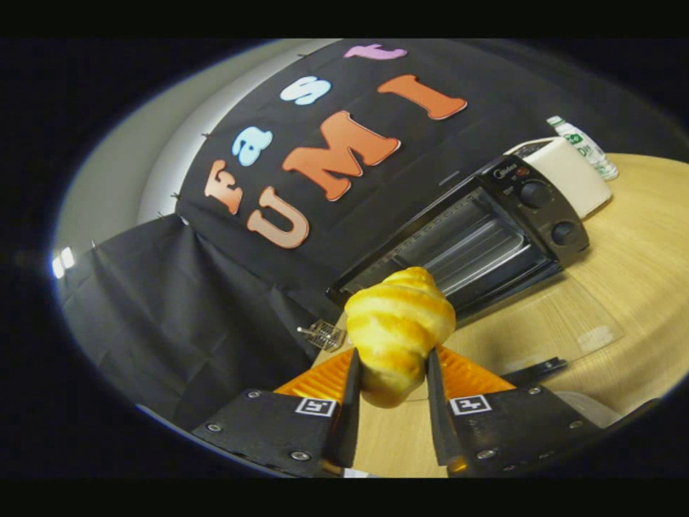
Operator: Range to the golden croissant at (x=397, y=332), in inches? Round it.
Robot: Somewhere near 5in.
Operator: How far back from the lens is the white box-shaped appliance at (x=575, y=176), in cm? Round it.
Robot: The camera is 20cm from the white box-shaped appliance at (x=575, y=176).
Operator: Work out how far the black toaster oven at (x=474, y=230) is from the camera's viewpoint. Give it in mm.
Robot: It's about 377mm away.
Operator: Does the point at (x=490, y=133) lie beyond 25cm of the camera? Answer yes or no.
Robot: Yes.
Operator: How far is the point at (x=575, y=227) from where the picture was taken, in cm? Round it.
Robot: 18cm.
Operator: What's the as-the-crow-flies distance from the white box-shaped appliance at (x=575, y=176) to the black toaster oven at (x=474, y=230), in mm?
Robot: ~222mm
